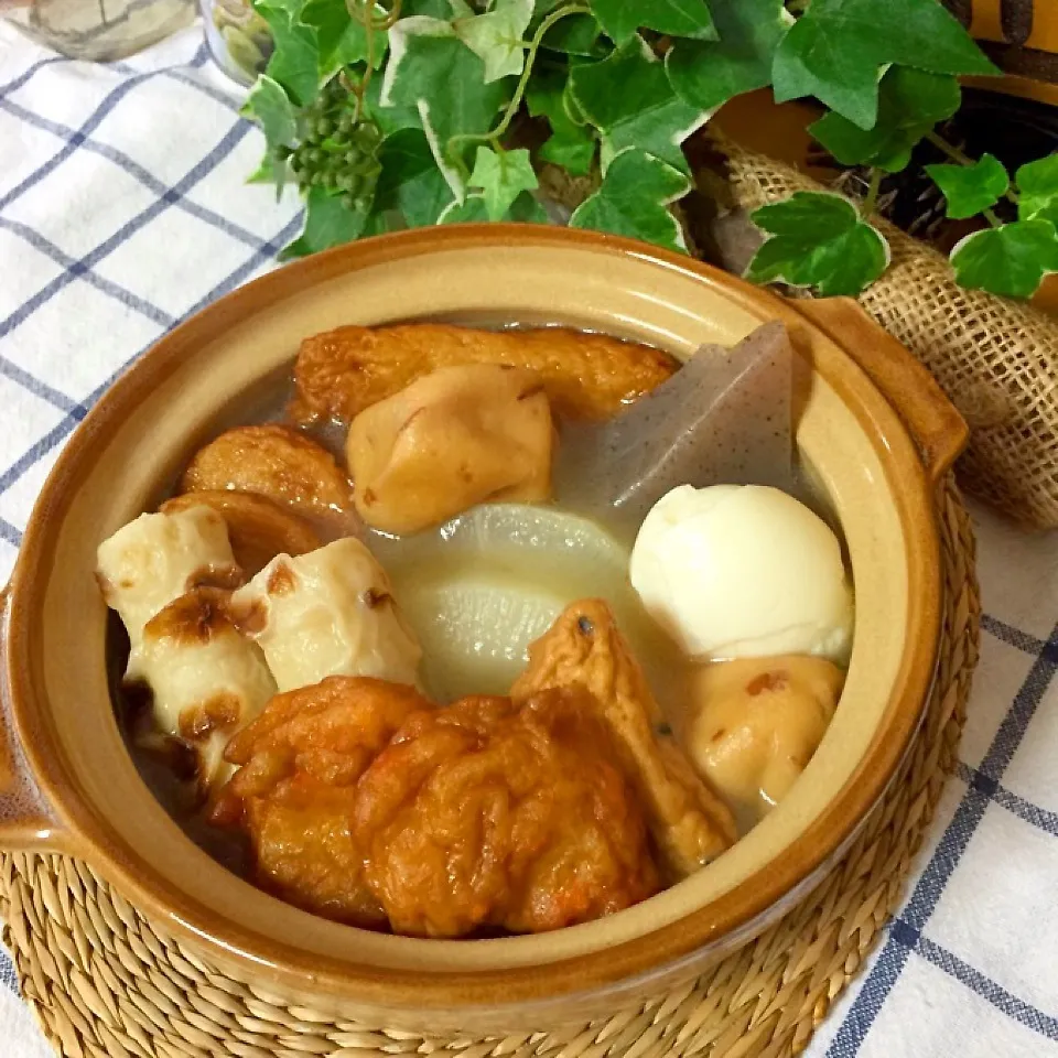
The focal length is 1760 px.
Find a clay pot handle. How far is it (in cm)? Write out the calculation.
Position in the image: (895, 379)
Edge pixels: (824, 298), (957, 456)
Apparent span = √((957 − 824)² + (456 − 298)²) = 207 px
True span ≈ 5.0 cm
Distance from the camera = focal length × true span / apparent span = 1760 × 5.0 / 207 = 42.5 cm
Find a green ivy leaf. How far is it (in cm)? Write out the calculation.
Position in the image: (440, 87)
Edge pixels: (409, 19), (464, 193)
Apparent span = √((464 − 409)² + (193 − 19)²) = 182 px
True span ≈ 5.1 cm
Distance from the camera = focal length × true span / apparent span = 1760 × 5.1 / 182 = 49.3 cm
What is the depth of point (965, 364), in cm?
46.5
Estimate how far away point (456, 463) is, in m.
0.43
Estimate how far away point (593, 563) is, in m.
0.44
